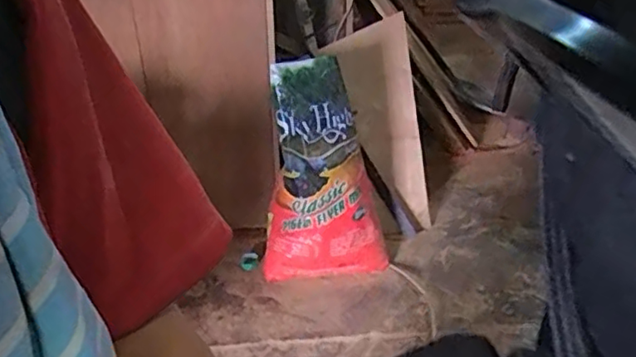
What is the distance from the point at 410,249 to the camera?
2049 mm

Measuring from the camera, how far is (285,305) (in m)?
1.854

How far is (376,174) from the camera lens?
2087 mm

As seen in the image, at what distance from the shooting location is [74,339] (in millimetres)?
209

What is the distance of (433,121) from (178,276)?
2147mm

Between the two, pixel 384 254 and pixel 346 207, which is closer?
pixel 346 207

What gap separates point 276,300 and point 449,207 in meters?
0.825

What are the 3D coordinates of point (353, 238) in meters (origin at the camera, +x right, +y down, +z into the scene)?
(0.106, 0.181, 1.844)

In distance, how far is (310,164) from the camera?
1.764 meters

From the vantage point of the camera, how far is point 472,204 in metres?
2.219

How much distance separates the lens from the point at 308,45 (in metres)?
2.029

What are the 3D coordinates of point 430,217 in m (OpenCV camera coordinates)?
(0.391, 0.137, 2.128)

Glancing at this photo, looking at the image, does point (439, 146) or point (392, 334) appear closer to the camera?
point (392, 334)

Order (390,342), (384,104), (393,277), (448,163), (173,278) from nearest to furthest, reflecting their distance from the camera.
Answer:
(173,278)
(390,342)
(393,277)
(384,104)
(448,163)

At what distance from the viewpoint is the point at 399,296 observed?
1.875 meters

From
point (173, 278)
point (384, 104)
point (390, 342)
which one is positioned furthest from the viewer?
point (384, 104)

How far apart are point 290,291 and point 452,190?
0.826 m

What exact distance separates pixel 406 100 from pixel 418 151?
18.6 cm

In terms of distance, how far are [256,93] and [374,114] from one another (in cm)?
53.7

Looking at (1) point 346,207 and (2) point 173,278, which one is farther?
(1) point 346,207

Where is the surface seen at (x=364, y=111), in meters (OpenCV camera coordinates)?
(0.162, -0.235, 2.154)

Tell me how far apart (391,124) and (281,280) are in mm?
678

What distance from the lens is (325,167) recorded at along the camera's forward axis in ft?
5.823
